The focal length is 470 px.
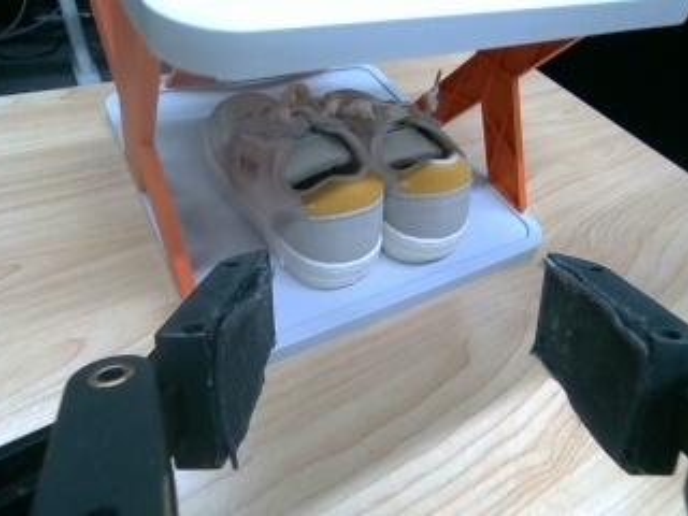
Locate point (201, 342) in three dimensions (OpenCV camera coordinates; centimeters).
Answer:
(-2.1, 1.2, 6.9)

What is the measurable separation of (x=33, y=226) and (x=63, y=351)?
0.092 m

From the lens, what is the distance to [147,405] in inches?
2.38

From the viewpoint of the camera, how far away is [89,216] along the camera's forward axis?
0.964ft

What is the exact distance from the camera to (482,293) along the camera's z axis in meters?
0.296

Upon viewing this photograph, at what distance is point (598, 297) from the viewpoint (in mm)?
80

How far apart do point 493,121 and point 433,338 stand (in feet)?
0.555

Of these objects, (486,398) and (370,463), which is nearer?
(370,463)

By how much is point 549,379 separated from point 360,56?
8.34 inches

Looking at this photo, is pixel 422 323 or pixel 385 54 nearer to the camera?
pixel 385 54

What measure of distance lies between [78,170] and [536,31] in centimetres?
29.1

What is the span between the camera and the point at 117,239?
0.933 feet

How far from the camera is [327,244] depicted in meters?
0.247

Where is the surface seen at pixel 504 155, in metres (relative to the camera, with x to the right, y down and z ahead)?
(0.116, -0.074, 0.334)

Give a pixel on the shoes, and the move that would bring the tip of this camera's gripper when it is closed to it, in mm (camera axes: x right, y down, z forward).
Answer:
(345, 181), offset (-13, -46, 121)

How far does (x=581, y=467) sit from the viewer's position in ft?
0.754

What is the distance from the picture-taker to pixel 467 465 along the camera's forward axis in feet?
0.733

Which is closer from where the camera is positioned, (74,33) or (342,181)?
(342,181)
